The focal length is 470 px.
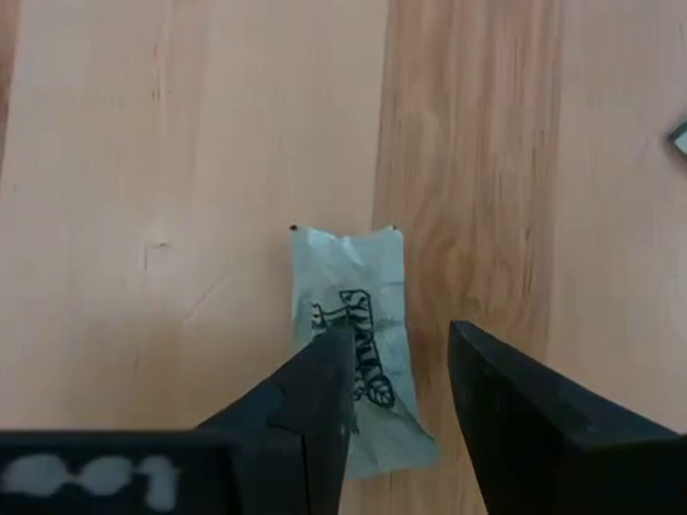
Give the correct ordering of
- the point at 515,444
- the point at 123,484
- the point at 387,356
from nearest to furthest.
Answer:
the point at 123,484
the point at 515,444
the point at 387,356

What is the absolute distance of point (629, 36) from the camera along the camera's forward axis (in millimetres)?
122

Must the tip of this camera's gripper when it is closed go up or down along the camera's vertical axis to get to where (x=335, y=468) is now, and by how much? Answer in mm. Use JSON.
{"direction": "down", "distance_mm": 18}

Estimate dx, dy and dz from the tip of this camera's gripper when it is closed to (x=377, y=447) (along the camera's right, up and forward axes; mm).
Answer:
(-6, -25, 1)

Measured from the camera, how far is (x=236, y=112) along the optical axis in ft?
0.38

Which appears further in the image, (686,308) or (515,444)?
(686,308)

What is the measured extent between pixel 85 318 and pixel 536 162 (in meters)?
0.12

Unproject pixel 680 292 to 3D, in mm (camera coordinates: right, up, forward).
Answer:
(90, -9, 119)

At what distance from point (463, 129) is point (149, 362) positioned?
0.315 feet

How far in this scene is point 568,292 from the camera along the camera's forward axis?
0.385 feet

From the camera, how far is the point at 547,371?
0.250 feet

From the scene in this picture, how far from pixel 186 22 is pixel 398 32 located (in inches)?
2.07

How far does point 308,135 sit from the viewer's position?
11.5 centimetres

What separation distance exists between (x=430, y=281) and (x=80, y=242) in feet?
0.28

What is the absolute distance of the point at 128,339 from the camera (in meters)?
0.11

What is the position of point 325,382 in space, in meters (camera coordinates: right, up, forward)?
(-0.003, -0.020, 0.074)

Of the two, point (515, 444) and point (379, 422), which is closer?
point (515, 444)

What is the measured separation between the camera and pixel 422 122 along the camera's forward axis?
117 millimetres

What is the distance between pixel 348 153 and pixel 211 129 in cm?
3.4

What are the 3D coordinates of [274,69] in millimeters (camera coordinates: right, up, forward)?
(-17, 47, 116)

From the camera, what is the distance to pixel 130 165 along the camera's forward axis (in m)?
0.11

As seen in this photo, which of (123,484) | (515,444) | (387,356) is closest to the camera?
(123,484)

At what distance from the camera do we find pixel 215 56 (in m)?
0.12

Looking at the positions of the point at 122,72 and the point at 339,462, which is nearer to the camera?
the point at 339,462

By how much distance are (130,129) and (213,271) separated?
0.04 meters

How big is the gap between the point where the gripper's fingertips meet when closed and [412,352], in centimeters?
0.7

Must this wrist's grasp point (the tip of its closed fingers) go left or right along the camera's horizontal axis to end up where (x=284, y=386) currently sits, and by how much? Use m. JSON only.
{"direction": "left", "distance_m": 0.024}
